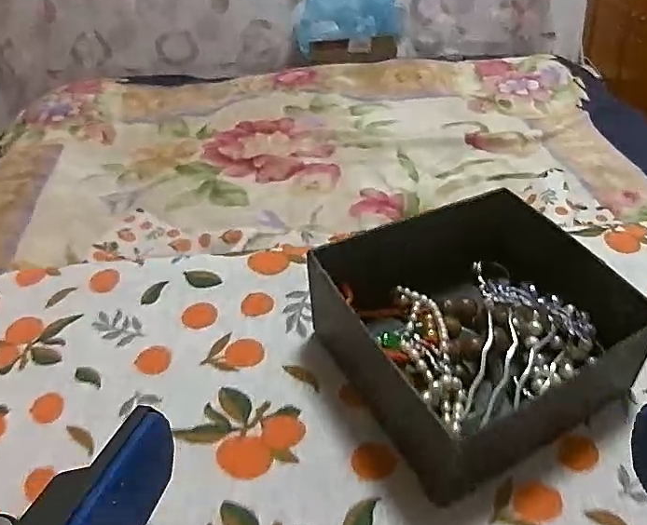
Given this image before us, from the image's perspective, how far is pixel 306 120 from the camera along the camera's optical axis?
3.955ft

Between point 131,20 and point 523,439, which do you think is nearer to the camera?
point 523,439

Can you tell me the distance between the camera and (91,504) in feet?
0.264

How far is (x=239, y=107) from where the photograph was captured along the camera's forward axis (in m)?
1.268

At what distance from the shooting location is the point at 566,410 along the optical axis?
0.232 m

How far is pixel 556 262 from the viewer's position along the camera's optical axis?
295 millimetres

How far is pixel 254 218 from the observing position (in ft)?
2.975

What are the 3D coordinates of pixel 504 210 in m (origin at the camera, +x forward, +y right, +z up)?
(0.319, 0.104, 0.030)

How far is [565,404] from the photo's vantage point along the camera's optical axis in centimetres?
22.6

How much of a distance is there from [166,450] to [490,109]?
125.0 centimetres

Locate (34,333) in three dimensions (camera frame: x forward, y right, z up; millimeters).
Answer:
(325, -182, -45)

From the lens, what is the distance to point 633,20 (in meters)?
1.719

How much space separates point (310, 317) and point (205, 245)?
490 millimetres

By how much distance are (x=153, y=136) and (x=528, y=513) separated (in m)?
1.137

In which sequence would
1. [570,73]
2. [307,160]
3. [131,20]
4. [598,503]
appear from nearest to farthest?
[598,503]
[307,160]
[570,73]
[131,20]

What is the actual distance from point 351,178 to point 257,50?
123.2cm

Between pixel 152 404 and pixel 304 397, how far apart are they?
8.0 centimetres

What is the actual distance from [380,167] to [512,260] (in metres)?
0.720

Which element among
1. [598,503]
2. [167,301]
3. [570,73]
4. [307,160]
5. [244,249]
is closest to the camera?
[598,503]

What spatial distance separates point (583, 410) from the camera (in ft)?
0.804

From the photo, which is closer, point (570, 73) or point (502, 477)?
point (502, 477)

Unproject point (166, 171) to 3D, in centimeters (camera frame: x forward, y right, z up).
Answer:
(105.9, -30.2, 17.0)

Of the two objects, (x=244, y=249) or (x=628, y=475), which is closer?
(x=628, y=475)
